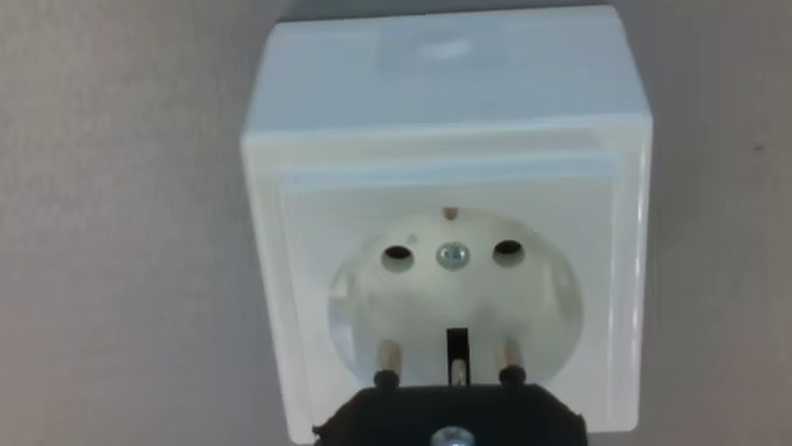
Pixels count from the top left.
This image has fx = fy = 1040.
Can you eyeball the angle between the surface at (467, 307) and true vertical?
79°

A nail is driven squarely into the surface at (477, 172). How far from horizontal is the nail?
64°

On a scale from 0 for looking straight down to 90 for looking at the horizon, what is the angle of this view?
31°

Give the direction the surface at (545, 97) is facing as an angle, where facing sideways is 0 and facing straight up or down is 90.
1°

